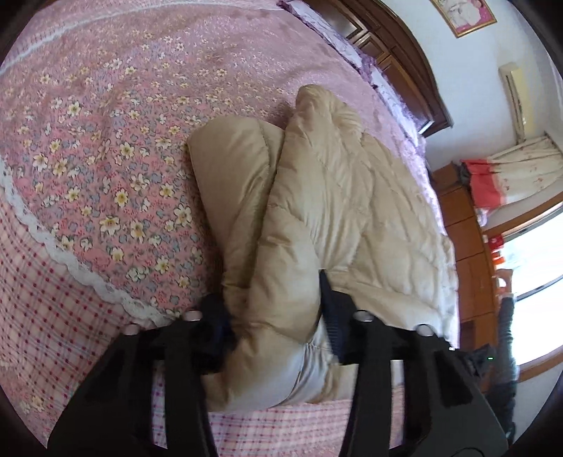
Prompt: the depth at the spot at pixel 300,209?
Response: About 10.7 cm from the camera.

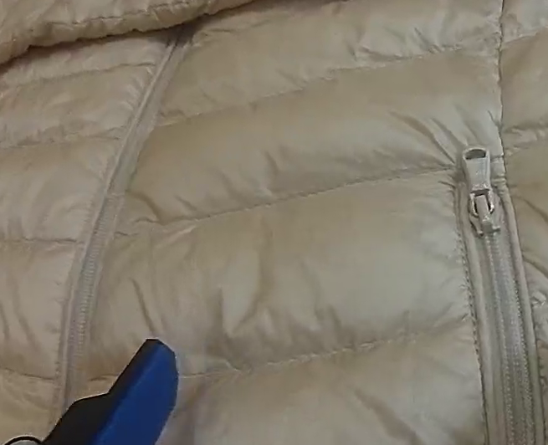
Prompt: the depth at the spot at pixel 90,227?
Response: About 16.9 cm from the camera.

